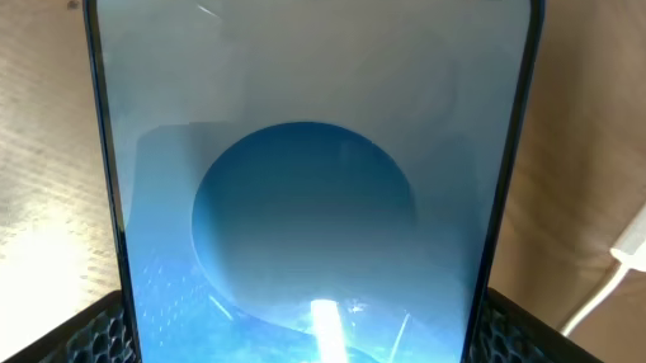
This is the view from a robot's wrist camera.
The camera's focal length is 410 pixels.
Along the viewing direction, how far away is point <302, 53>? around 70 mm
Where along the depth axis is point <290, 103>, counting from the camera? around 73 mm
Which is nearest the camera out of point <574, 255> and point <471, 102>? point <471, 102>
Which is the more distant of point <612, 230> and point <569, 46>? point <612, 230>
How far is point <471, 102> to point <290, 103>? around 32 mm
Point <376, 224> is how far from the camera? around 82 mm
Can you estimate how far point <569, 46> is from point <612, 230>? around 268 mm
